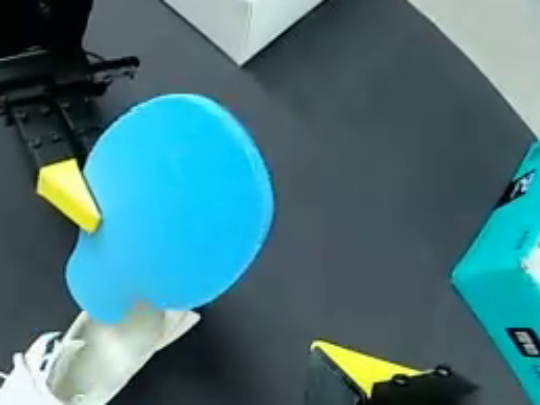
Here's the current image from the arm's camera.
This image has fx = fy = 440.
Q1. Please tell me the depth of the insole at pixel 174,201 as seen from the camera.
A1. 6.5 inches.

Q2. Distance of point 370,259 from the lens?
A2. 21.0 inches.

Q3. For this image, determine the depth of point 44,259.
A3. 18.2 inches.

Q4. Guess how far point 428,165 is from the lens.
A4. 22.8 inches.

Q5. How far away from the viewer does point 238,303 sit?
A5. 19.5 inches.

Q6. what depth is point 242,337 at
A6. 19.2 inches.

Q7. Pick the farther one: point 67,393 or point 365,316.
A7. Point 365,316.

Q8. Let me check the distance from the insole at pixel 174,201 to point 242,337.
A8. 14.1 inches.

